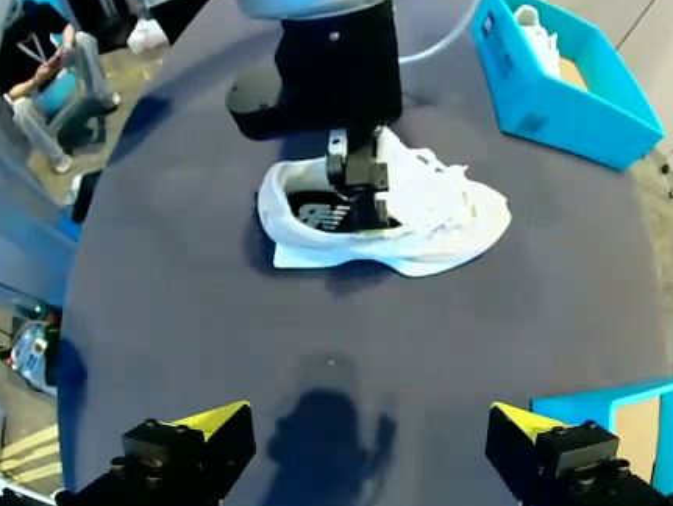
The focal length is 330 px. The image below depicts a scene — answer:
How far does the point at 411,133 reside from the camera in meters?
0.453

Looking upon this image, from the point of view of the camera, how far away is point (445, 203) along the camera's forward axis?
310 millimetres

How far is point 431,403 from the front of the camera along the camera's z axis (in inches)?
12.75

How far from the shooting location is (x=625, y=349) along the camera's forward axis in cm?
33.9

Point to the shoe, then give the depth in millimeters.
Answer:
[397, 210], 300 millimeters

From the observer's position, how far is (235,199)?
1.348ft

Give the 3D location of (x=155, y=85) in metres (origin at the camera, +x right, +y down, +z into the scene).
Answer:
(-0.353, -0.329, 0.505)

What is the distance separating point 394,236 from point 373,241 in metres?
0.020

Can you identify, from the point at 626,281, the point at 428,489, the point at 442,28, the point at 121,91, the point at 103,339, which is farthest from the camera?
the point at 121,91

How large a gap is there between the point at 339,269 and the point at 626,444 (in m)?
0.503

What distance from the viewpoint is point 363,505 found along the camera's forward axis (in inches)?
11.11

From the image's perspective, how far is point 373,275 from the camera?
1.234 ft

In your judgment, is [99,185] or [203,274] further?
[99,185]

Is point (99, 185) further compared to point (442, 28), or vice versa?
point (442, 28)

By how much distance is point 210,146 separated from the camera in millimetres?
443

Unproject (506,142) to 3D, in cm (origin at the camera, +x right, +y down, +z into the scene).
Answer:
(26.6, -18.5, 45.8)

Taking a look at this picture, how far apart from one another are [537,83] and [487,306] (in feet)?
1.060

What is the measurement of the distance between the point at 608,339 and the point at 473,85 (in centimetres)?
48.4
